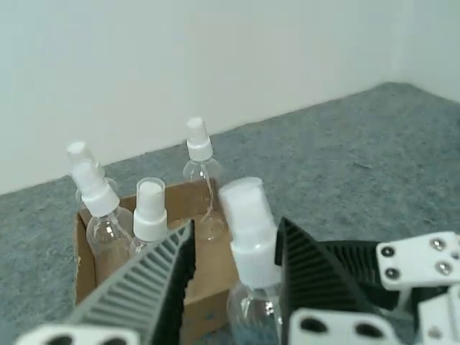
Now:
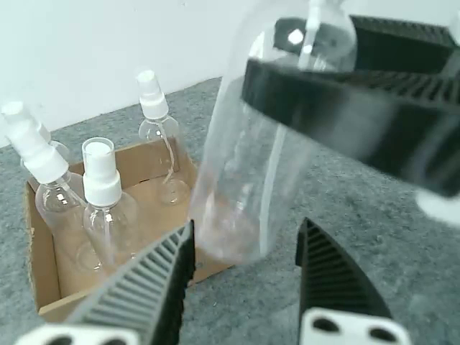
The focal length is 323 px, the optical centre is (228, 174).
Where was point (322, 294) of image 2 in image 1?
on the gripper
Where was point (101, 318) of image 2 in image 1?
on the gripper
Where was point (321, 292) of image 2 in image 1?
on the gripper
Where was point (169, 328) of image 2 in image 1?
on the gripper
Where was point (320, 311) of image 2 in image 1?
on the gripper
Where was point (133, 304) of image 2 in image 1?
on the gripper
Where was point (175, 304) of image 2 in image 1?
on the gripper
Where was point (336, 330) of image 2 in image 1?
on the gripper
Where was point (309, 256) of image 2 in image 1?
on the gripper
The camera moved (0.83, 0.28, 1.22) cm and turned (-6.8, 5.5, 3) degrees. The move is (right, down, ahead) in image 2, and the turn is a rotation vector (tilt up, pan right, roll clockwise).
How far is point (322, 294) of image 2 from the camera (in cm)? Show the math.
Same point in image 1: it moves with the camera, so can't triangulate
Estimated depth ≈ 8.0 cm
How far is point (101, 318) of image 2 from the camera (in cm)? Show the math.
Same point in image 1: it moves with the camera, so can't triangulate
Estimated depth ≈ 8.0 cm
